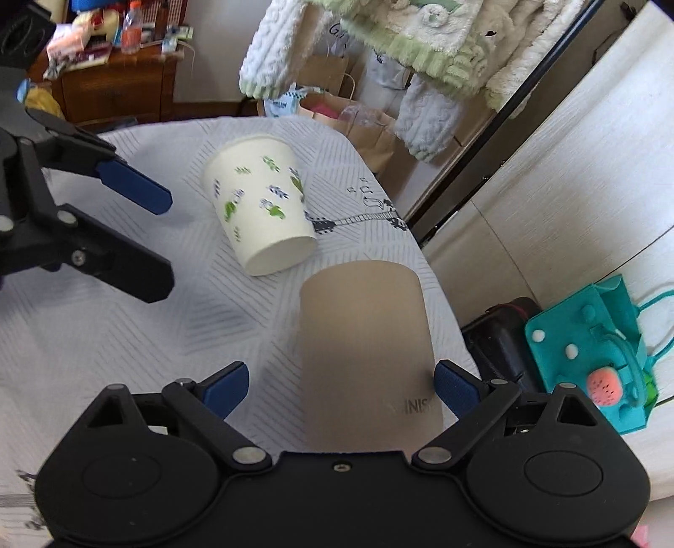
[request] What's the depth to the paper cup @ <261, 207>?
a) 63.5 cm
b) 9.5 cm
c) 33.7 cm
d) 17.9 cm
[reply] d
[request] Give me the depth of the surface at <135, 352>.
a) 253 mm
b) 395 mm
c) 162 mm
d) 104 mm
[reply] c
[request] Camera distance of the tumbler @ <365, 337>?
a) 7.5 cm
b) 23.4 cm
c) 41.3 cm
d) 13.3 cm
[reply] d
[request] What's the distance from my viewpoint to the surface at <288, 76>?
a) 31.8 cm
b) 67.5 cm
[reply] b
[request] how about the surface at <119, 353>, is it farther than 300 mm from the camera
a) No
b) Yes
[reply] a
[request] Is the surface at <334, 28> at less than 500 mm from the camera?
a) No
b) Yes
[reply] a
